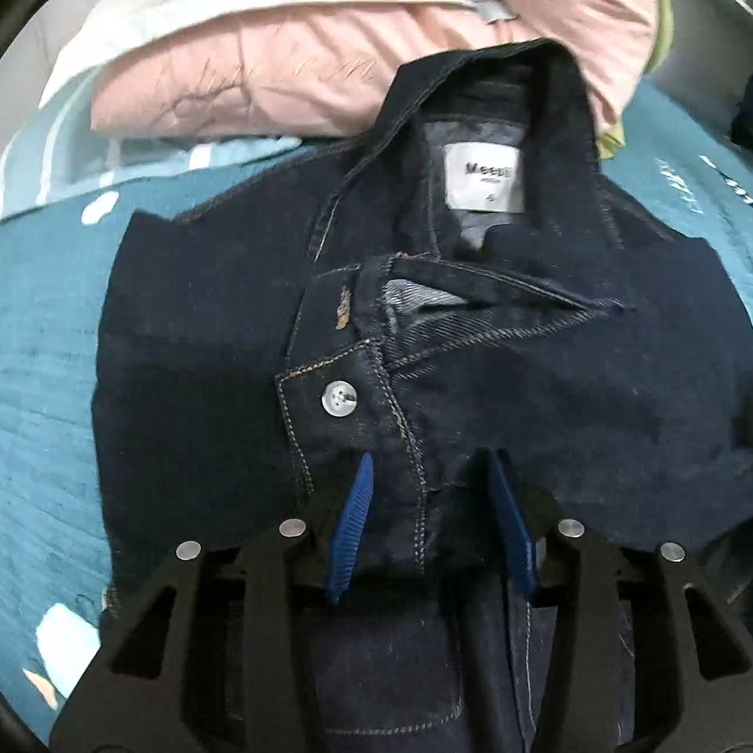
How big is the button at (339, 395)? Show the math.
Physical size: about 1.3 cm
Endpoints: (339, 380), (339, 417)
Apparent size = 417 - 380 = 37 px
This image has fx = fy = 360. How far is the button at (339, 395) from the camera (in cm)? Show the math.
Depth = focal length * physical size / apparent size = 360 * 1.3 / 37 = 12.6 cm
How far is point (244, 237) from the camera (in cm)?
16.4
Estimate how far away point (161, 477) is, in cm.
11.2
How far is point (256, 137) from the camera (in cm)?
20.0
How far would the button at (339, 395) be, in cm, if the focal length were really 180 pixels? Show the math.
Depth = focal length * physical size / apparent size = 180 * 1.3 / 37 = 6.3 cm
